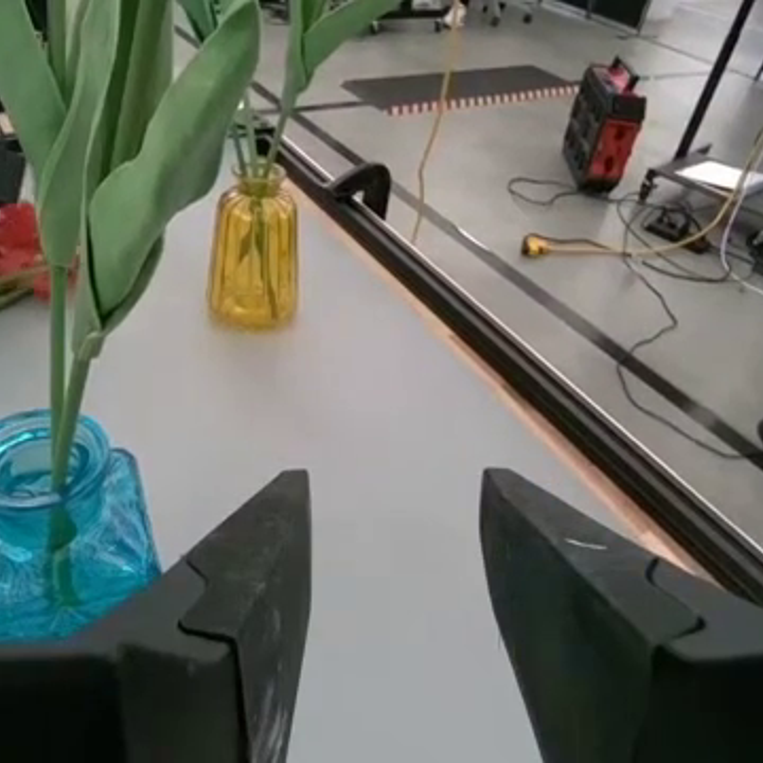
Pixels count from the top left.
Along the image's horizontal, which way should someone push the blue vase at x=56, y=554 to move it toward the yellow vase at x=253, y=268, right or left? Answer: right
If this photo were printed on thin paper and viewed from the printed side, on which side would the long leaf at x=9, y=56 be: right or left? Answer: left
If a robot misplaced the yellow vase at x=253, y=268 onto the long leaf's location, which direction in the image fixes it, left or right? Answer: right
